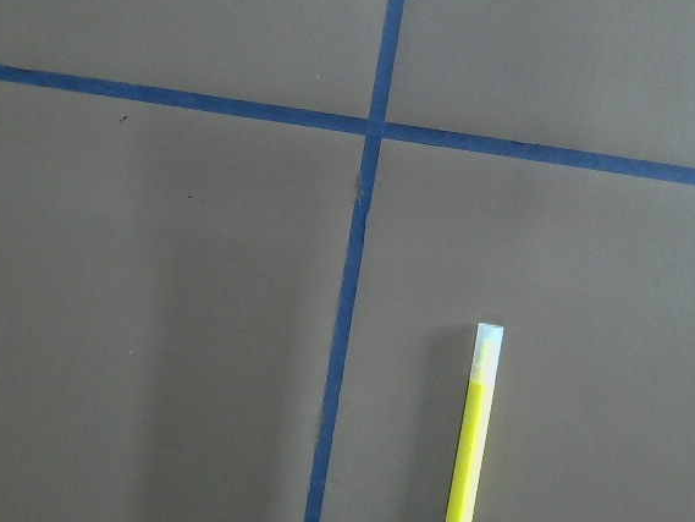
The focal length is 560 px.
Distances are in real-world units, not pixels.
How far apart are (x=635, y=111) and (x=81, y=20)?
1.159ft

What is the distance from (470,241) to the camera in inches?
13.88

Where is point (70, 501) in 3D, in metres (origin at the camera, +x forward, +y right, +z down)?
(0.376, -0.183, 0.159)

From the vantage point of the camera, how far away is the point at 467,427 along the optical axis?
0.354 meters

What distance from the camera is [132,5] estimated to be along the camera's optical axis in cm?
35.9

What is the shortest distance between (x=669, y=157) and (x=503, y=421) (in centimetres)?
19.3

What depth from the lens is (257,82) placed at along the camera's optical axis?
356mm

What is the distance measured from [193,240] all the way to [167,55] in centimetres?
11.8

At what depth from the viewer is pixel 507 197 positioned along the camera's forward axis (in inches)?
13.78

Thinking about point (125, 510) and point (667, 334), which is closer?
point (667, 334)

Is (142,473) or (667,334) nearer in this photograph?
(667,334)

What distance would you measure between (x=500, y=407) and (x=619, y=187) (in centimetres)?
15.6

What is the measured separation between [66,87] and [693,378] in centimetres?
43.7

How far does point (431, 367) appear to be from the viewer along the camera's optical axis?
0.358 m

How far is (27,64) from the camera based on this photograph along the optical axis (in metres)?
0.365

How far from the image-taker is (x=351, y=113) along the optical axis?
1.160 feet

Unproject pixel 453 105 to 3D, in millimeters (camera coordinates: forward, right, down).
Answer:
(350, 66, -97)

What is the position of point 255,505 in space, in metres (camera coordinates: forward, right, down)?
(0.369, -0.059, 0.159)

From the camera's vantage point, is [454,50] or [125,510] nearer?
[454,50]

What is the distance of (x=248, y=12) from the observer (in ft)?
1.164

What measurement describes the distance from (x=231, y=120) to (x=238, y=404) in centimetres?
18.2
